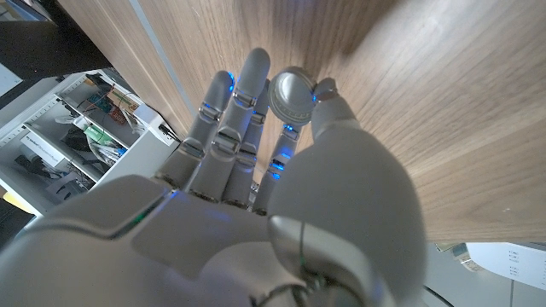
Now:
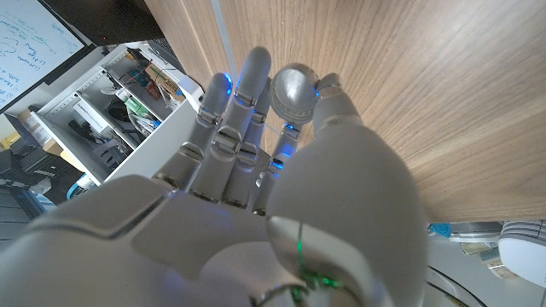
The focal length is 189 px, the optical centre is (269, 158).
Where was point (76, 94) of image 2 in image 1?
[24, 126]
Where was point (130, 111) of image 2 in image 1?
[90, 140]
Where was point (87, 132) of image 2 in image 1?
[39, 167]
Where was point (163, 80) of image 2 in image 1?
[127, 105]
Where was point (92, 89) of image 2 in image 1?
[45, 119]
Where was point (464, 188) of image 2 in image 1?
[423, 213]
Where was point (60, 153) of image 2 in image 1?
[4, 196]
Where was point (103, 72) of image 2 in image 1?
[58, 100]
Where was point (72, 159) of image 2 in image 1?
[19, 200]
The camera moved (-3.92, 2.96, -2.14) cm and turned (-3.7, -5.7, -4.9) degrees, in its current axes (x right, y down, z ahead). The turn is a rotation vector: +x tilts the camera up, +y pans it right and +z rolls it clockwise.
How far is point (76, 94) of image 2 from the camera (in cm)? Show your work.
In image 1: (24, 126)
Lens distortion: small
Corrected for the turn = (24, 126) rotated by (3.7, 5.7, 4.9) degrees = (69, 99)
Shift in x = 69 - 76 = -7 px, too small to triangulate
Estimated depth ~ 170.8 cm
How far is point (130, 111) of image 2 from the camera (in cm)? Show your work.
In image 1: (90, 140)
Lens distortion: small
Corrected for the turn = (90, 140) rotated by (3.7, 5.7, 4.9) degrees = (124, 116)
Shift in x = 124 - 130 = -6 px, too small to triangulate
Estimated depth ~ 169.0 cm
